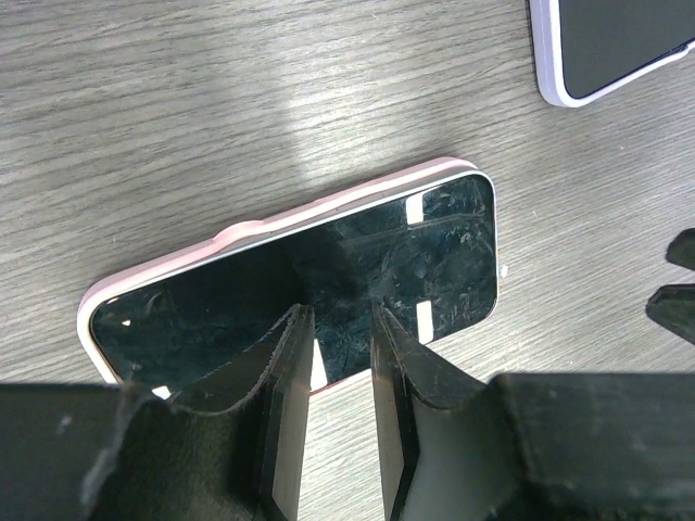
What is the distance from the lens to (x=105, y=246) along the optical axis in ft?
0.433

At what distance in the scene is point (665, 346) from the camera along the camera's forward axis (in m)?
0.291

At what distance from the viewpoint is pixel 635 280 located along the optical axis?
9.77 inches

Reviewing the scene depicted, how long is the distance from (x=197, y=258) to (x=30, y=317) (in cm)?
5.4

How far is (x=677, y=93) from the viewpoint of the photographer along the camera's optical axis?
202 mm

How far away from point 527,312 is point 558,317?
1.01 inches

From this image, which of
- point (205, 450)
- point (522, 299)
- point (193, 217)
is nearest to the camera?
point (205, 450)

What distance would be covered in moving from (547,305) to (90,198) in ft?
0.697

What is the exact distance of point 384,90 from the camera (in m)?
0.147

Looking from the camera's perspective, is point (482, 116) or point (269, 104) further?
point (482, 116)

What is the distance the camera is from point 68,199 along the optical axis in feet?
0.404

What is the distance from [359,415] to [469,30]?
0.553 feet

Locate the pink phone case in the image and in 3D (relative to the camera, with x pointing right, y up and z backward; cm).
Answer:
[272, 223], at (-2.6, 1.3, -14.3)

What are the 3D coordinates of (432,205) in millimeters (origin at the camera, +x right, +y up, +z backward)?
(30, 21, -154)

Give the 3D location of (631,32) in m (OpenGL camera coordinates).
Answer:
(0.110, 0.090, -0.164)

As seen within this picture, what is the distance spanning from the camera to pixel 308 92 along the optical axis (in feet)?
0.453

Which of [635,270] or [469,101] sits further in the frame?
[635,270]

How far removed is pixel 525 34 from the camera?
0.160 meters
